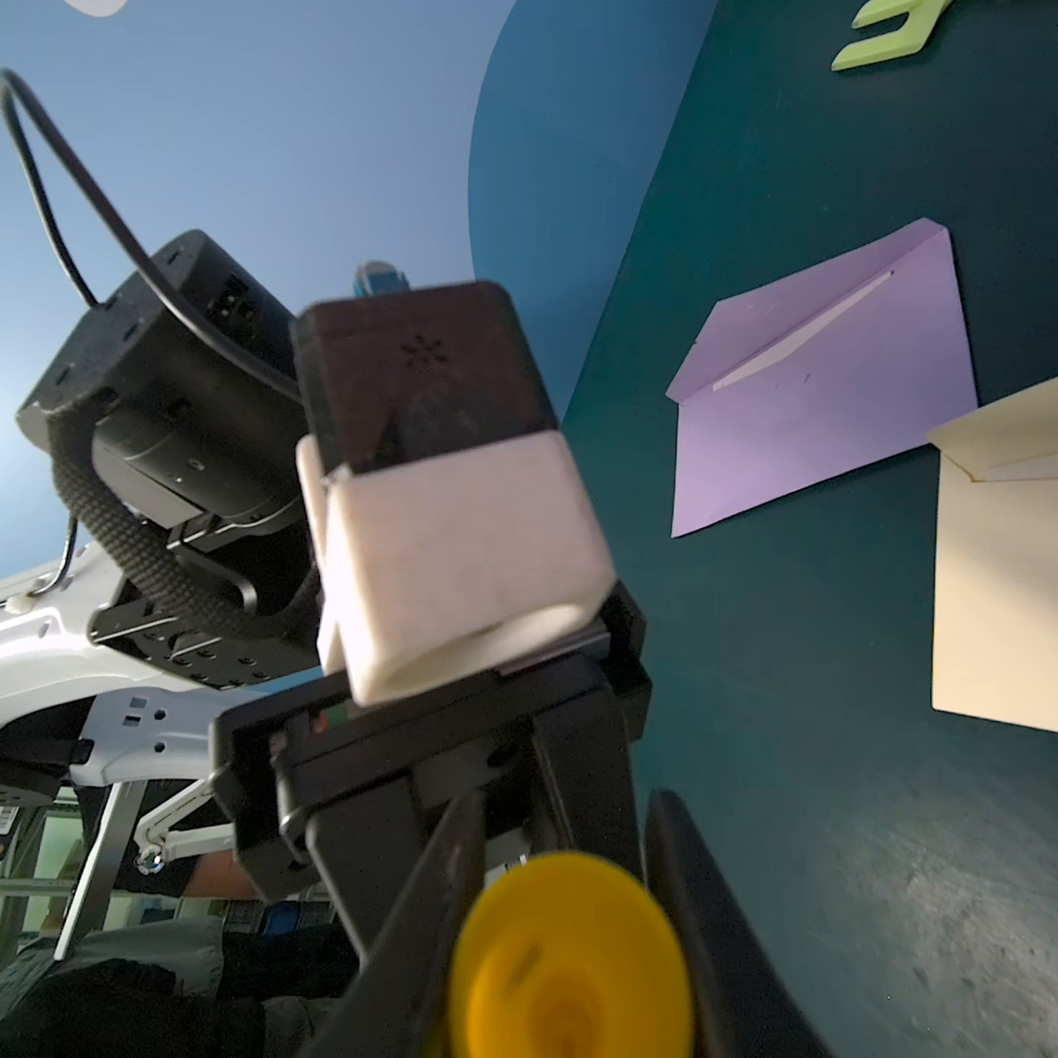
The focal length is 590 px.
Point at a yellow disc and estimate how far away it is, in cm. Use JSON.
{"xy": [566, 960], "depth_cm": 6.8}
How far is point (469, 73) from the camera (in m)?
0.593
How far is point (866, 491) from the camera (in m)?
0.318
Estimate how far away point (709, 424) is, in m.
0.453
